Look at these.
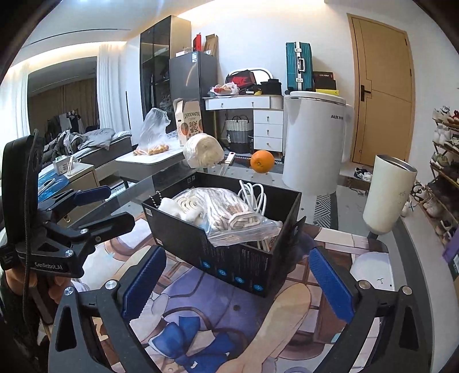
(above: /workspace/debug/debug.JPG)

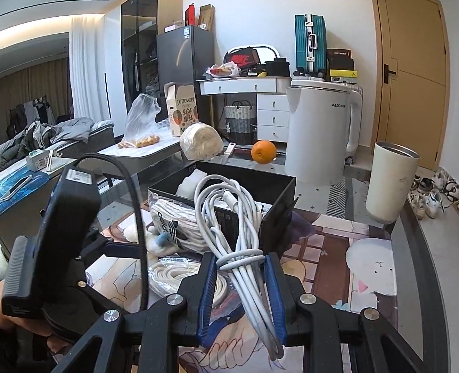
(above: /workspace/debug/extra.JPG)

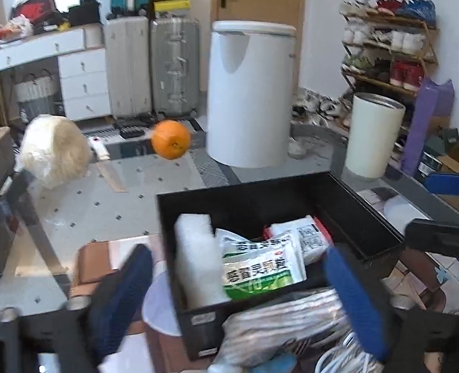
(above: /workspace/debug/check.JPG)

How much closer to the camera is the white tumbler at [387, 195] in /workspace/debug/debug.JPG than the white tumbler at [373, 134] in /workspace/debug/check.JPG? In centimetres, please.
15.0 cm.
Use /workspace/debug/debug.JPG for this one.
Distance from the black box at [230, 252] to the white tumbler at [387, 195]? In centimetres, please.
About 25.2 cm.
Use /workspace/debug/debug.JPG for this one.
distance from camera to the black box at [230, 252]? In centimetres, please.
About 15.5 cm.
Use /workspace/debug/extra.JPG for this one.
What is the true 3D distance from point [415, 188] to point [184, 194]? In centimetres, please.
About 176.3 cm.
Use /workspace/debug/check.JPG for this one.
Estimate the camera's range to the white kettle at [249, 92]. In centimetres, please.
About 37.2 cm.
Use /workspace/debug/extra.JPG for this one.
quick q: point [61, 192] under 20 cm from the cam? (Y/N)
Y.
